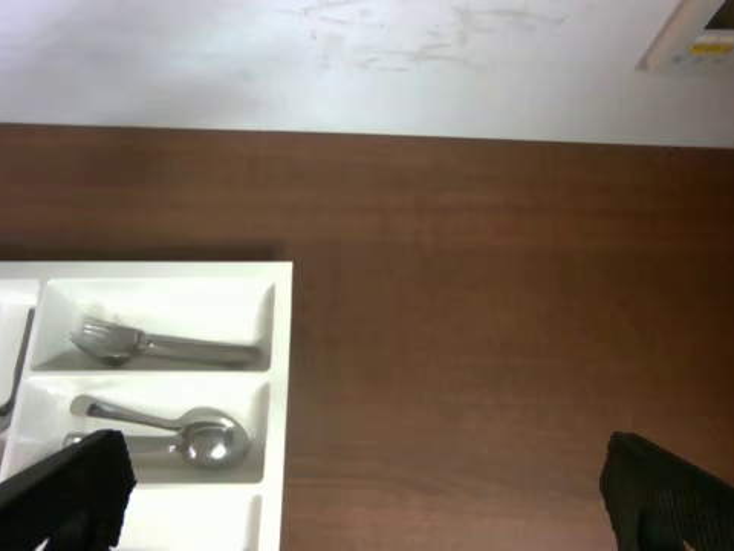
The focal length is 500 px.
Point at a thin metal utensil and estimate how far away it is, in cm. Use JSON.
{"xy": [0, 418], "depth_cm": 51.2}
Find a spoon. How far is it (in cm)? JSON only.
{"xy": [210, 441], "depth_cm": 49.8}
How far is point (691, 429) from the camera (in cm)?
51.7
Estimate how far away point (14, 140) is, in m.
0.639
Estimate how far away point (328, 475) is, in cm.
49.8
